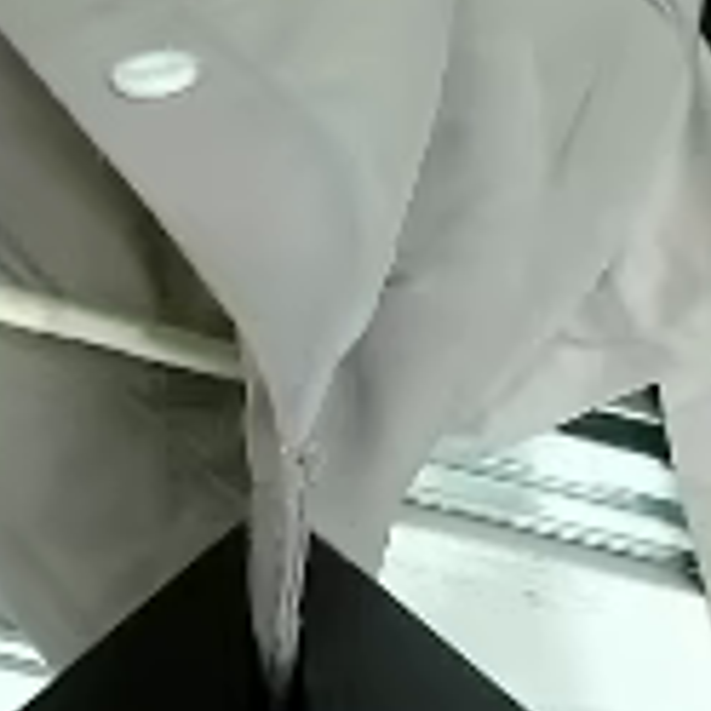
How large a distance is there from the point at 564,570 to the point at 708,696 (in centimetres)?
7.8

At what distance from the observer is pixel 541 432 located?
45.9cm

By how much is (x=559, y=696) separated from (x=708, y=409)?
12.7cm

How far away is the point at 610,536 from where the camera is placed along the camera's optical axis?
18.76 inches

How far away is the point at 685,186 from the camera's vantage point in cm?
41.2

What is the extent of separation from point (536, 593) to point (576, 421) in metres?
0.070

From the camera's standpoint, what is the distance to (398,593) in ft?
1.591

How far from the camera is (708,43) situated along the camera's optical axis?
16.14 inches

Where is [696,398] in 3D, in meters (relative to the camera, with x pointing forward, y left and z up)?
(0.456, -0.116, -0.015)

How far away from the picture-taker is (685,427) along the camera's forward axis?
46.0 centimetres

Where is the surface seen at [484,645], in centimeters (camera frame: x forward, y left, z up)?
(49.3, -4.8, -10.9)

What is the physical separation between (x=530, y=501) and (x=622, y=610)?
0.188 ft

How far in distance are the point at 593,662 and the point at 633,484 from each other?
7.5 cm

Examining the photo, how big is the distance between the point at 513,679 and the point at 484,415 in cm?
11.7

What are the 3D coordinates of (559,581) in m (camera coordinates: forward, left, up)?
(0.483, -0.074, -0.083)

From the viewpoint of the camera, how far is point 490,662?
1.627 feet

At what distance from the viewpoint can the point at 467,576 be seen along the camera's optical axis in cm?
48.2

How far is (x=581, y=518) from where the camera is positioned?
474 millimetres
